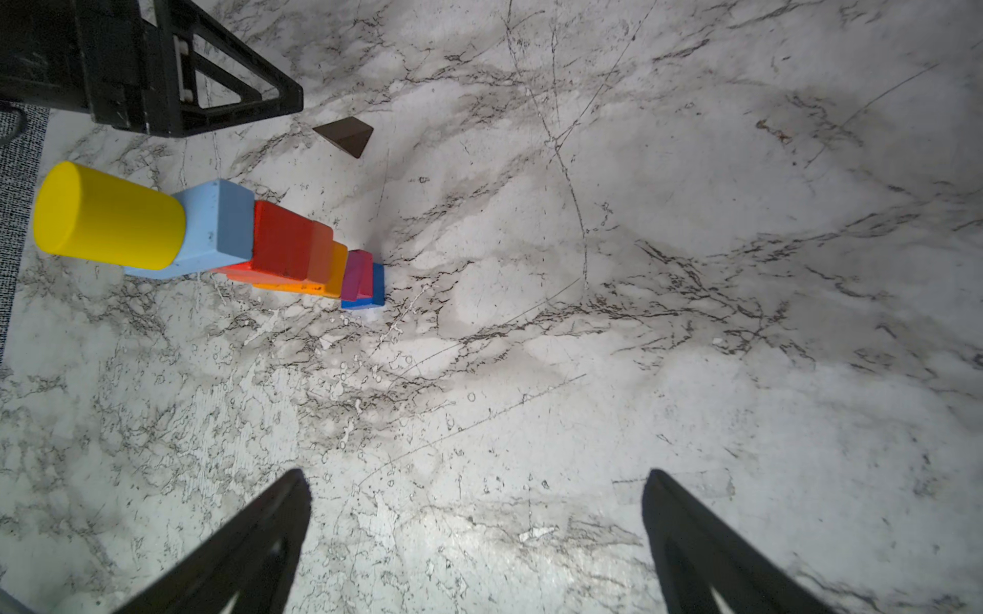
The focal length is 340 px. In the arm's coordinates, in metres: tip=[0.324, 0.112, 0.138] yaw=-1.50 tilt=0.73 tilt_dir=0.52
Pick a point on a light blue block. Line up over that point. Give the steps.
Light blue block: pixel (216, 203)
Spot straight below the gripper: (547, 418)
Offset right in the picture ≈ -0.103 m
Offset up in the picture ≈ 0.090 m
Picture right, in the arm's axes = (cos(yaw), sin(yaw)) = (cos(-1.50), sin(-1.50)) = (0.071, -0.997)
Picture up, in the arm's axes = (-sin(yaw), cos(yaw)) = (0.997, 0.071)
Move = offset right · picture right + offset up · picture up = -0.103 · (0.071, -0.997) + 0.090 · (0.997, 0.071) = (0.082, 0.109) m
Target = tip + move = (0.324, 0.112) + (0.082, 0.109) = (0.406, 0.221) m
Length of the move = √(0.082² + 0.109²) = 0.136 m
Already lined up (within 0.02 m)? 0.136 ≥ 0.02, so no
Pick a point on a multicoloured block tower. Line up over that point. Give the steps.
Multicoloured block tower: pixel (104, 218)
Spot straight below the gripper: (547, 418)
Offset right in the picture ≈ -0.121 m
Offset up in the picture ≈ 0.077 m
Picture right, in the arm's axes = (cos(yaw), sin(yaw)) = (cos(-1.50), sin(-1.50)) = (0.071, -0.997)
Picture up, in the arm's axes = (-sin(yaw), cos(yaw)) = (0.997, 0.071)
Move = offset right · picture right + offset up · picture up = -0.121 · (0.071, -0.997) + 0.077 · (0.997, 0.071) = (0.068, 0.126) m
Target = tip + move = (0.324, 0.112) + (0.068, 0.126) = (0.392, 0.238) m
Length of the move = √(0.068² + 0.126²) = 0.143 m
Already lined up (within 0.02 m)? 0.143 ≥ 0.02, so no
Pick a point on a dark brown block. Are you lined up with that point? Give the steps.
Dark brown block: pixel (349, 133)
Spot straight below the gripper: (547, 418)
Offset right in the picture ≈ -0.145 m
Offset up in the picture ≈ 0.199 m
Picture right, in the arm's axes = (cos(yaw), sin(yaw)) = (cos(-1.50), sin(-1.50)) = (0.071, -0.997)
Picture up, in the arm's axes = (-sin(yaw), cos(yaw)) = (0.997, 0.071)
Move = offset right · picture right + offset up · picture up = -0.145 · (0.071, -0.997) + 0.199 · (0.997, 0.071) = (0.188, 0.159) m
Target = tip + move = (0.324, 0.112) + (0.188, 0.159) = (0.512, 0.271) m
Length of the move = √(0.188² + 0.159²) = 0.246 m
Lined up (within 0.02 m)? 0.246 ≥ 0.02, so no
